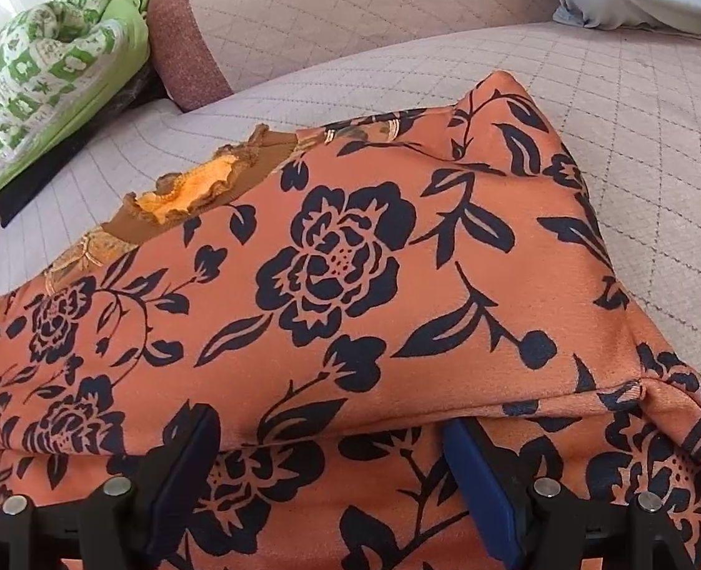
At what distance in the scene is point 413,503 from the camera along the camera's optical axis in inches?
4.09

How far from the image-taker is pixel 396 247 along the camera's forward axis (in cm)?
14.7

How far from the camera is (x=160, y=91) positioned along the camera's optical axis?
18.68 inches

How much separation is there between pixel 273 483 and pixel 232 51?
469mm

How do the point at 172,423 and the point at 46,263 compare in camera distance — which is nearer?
the point at 172,423

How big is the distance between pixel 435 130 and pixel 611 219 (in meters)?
0.113

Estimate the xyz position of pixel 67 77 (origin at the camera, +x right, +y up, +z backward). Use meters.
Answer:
(-0.307, 0.238, -0.294)

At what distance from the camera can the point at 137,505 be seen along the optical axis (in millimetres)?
63

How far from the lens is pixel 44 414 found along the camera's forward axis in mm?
149

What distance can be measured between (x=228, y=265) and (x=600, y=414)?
17.4 centimetres

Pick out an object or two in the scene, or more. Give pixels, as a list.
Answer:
- quilted bed (663, 127)

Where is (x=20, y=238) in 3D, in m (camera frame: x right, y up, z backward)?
(-0.439, 0.070, -0.371)

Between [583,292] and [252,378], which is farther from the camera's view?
[252,378]

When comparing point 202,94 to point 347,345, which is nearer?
point 347,345

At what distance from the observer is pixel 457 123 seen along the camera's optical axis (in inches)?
7.78

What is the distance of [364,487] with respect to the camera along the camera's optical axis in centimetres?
11.4

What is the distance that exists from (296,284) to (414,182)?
0.066 meters

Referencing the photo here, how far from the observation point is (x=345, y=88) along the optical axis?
0.310 meters
